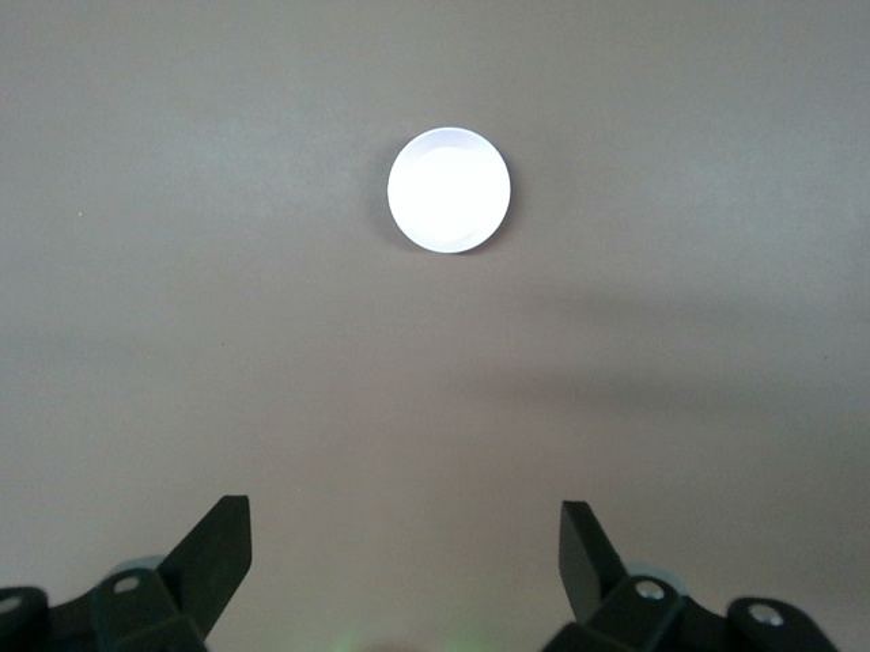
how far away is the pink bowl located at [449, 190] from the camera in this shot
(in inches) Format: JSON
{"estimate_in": 21.9}
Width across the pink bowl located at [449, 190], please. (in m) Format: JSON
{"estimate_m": 0.125}
